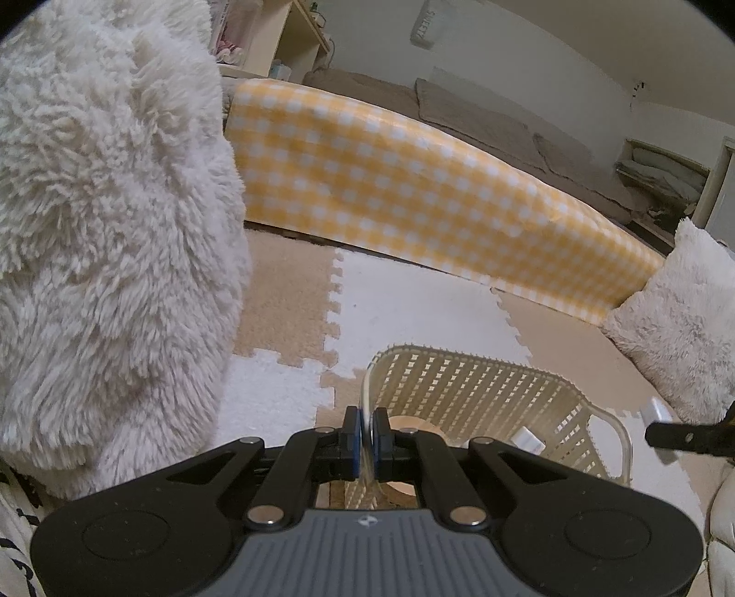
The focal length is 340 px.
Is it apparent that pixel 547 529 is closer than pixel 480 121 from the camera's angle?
Yes

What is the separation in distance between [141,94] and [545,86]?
2265 millimetres

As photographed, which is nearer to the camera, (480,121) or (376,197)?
(376,197)

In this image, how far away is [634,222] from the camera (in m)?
1.527

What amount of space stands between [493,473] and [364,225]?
50.6 cm

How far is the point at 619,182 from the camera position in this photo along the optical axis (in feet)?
5.266

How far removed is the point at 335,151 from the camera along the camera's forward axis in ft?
1.482

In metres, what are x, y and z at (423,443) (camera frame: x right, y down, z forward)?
(0.017, 0.032, 0.096)

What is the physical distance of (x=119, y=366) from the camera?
12.5 cm

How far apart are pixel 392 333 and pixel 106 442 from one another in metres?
0.323

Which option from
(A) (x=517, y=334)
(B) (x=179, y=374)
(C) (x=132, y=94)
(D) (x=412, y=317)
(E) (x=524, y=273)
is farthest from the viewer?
(E) (x=524, y=273)

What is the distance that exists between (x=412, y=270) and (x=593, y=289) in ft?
1.342

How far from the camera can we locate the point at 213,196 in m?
0.199

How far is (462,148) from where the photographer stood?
0.454m

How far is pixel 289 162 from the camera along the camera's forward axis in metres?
0.460

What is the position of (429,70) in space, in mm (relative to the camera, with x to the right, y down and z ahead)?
(348, -1451, 1443)

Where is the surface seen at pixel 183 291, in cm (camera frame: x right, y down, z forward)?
(-10.1, -2.4, 16.9)

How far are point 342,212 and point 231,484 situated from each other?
503 millimetres

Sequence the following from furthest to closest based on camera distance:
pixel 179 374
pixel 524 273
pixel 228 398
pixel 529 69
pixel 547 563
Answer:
pixel 529 69
pixel 524 273
pixel 228 398
pixel 179 374
pixel 547 563

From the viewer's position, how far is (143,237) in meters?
0.128

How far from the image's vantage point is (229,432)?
23.8 cm

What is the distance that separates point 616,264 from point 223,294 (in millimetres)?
699

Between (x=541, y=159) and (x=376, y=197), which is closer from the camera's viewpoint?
(x=376, y=197)
